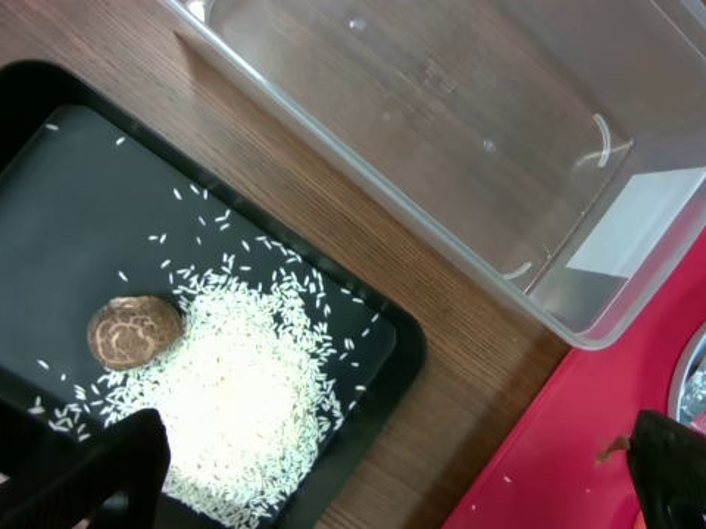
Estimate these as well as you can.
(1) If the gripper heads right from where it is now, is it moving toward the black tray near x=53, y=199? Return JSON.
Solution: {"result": false}
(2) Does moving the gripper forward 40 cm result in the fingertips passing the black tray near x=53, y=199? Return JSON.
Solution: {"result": true}
